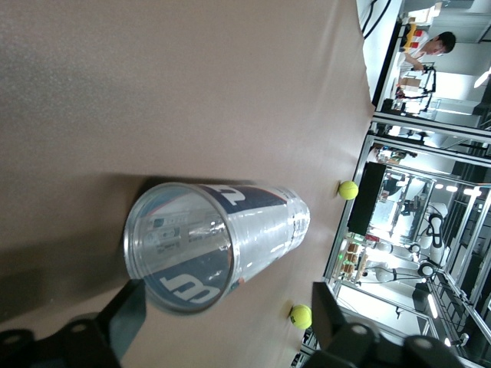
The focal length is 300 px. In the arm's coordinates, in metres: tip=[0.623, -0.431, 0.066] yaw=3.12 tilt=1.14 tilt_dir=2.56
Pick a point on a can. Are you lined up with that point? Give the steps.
Can: at (219, 234)
Going straight down, the gripper lands at: (156, 265)
Offset right in the image ≈ 0.037 m
Offset up in the image ≈ 0.006 m
Image right, in the arm's axes = (cos(yaw), sin(yaw)) = (cos(3.12), sin(3.12)) = (-1.000, 0.022)
Image up, in the arm's axes = (-sin(yaw), cos(yaw)) = (-0.022, -1.000)
Move = offset right × image right + offset up × image up = 0.037 × (-1.000, 0.022) + 0.006 × (-0.022, -1.000) = (-0.037, -0.005) m
New position = tip + move = (0.623, -0.431) + (-0.037, -0.005) = (0.586, -0.436) m
Length of the move = √((-0.037)² + (-0.005)²) = 0.037 m
Lined up (within 0.02 m)? 0.037 ≥ 0.02, so no
